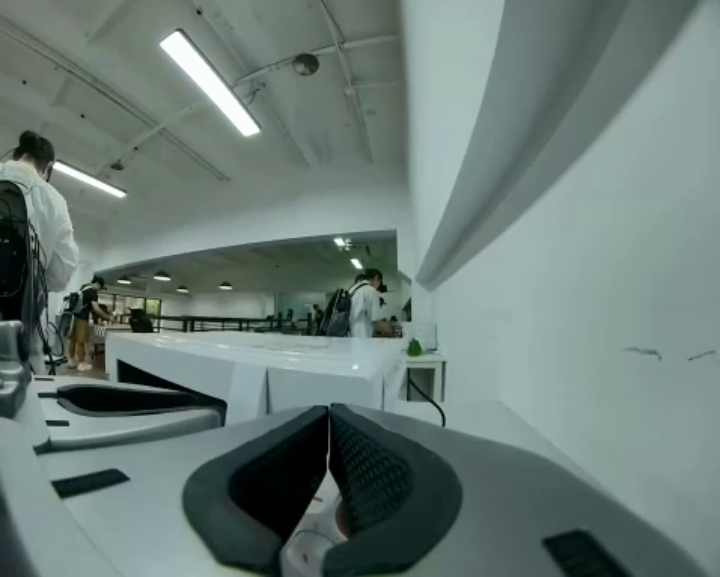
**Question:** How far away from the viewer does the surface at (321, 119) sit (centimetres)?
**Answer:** 222.5 centimetres

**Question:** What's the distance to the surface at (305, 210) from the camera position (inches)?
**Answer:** 114.5 inches

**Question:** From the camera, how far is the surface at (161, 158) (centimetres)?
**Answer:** 249.5 centimetres

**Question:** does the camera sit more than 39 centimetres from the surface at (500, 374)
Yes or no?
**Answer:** yes

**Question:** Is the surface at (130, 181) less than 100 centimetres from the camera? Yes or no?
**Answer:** no

